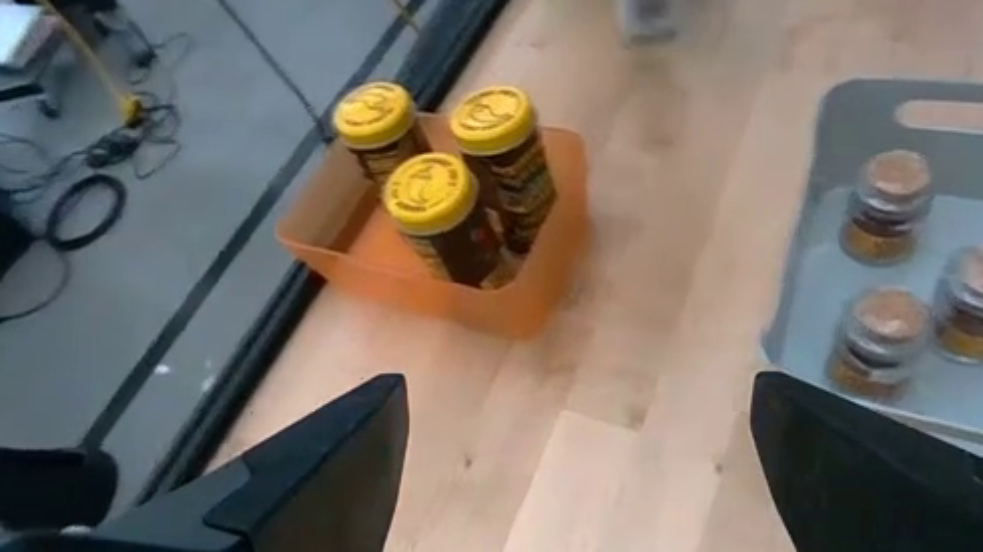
<question>If the spice jar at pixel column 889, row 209 were pushed directly toward the centre of the photo, which way would it move in the image, left or right?</question>
<answer>Left.</answer>
<question>If a grasp were aimed at the exact centre of this view, on which side of the gripper would the spice jar be, left or right?</question>
<answer>Right.</answer>
